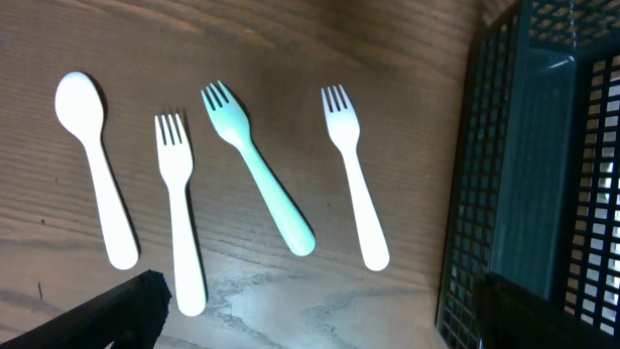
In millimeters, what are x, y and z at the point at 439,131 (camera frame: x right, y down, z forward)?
(112, -37, 282)

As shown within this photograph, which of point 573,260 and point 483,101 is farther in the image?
point 573,260

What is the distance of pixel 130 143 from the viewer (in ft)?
0.869

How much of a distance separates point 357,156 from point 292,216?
0.241ft

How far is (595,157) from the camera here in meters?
0.260

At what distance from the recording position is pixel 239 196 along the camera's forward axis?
0.889ft

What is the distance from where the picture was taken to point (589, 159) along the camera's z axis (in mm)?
264

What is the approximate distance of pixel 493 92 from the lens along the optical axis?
232mm

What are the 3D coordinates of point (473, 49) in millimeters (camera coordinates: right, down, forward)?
(140, -106, 275)

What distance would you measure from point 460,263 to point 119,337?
0.793ft

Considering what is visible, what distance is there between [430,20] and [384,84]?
7.0 centimetres

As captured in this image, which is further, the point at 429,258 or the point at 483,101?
the point at 429,258

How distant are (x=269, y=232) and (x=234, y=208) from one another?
35 millimetres

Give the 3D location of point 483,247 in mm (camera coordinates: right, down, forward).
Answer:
(120, 51, 223)

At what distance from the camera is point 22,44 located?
259mm

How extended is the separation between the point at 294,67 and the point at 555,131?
238 millimetres

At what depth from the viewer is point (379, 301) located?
0.916 feet

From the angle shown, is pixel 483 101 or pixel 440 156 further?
pixel 440 156

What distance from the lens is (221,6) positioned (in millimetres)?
269

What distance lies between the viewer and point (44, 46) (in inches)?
10.25

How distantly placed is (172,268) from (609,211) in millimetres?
347
